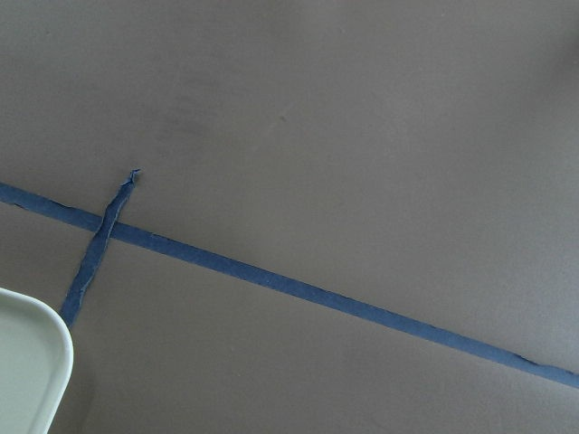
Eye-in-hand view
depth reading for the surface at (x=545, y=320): 310 millimetres.
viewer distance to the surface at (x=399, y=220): 297 millimetres.
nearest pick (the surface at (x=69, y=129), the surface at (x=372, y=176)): The surface at (x=69, y=129).
